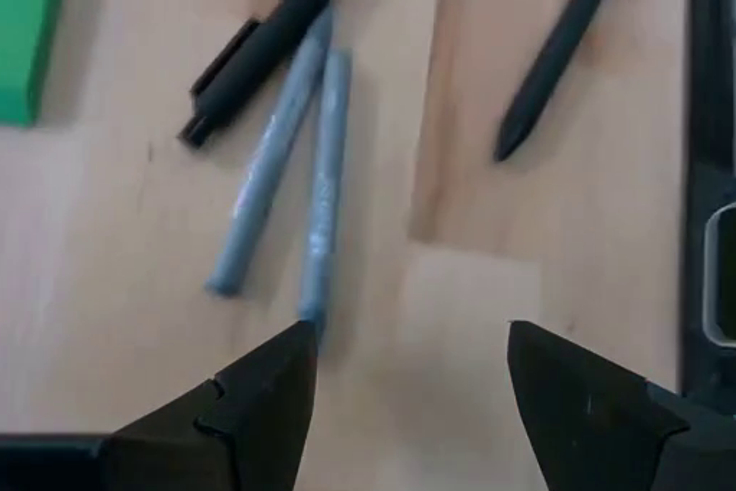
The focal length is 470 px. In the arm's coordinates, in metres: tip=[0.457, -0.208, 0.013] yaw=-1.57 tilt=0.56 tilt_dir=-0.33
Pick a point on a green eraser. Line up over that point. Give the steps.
Green eraser: at (0, 59)
Going straight down, the gripper lands at: (400, 345)
Offset right in the picture: about -0.104 m
Offset up in the picture: about 0.070 m
Picture right, in the arm's axes = (cos(yaw), sin(yaw)) = (cos(-1.57), sin(-1.57)) = (0.001, -1.000)
Picture up, in the arm's axes = (-sin(yaw), cos(yaw)) = (1.000, 0.001)
Move = offset right * picture right + offset up * picture up = -0.104 * (0.001, -1.000) + 0.070 * (1.000, 0.001) = (0.070, 0.104) m
New position = tip + move = (0.457, -0.208) + (0.070, 0.104) = (0.527, -0.104) m
Length of the move = sqrt(0.070^2 + 0.104^2) = 0.125 m
Lined up before moving (within 0.02 m)? 0.125 >= 0.02, so no
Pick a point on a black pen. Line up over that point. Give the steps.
Black pen: at (254, 65)
Going straight down, the gripper lands at: (400, 345)
Offset right in the picture: about -0.042 m
Offset up in the picture: about 0.075 m
Picture right, in the arm's axes = (cos(yaw), sin(yaw)) = (cos(-1.57), sin(-1.57)) = (0.001, -1.000)
Picture up, in the arm's axes = (-sin(yaw), cos(yaw)) = (1.000, 0.001)
Move = offset right * picture right + offset up * picture up = -0.042 * (0.001, -1.000) + 0.075 * (1.000, 0.001) = (0.075, 0.042) m
New position = tip + move = (0.457, -0.208) + (0.075, 0.042) = (0.532, -0.166) m
Length of the move = sqrt(0.075^2 + 0.042^2) = 0.086 m
Lined up before moving (within 0.02 m)? 0.086 >= 0.02, so no
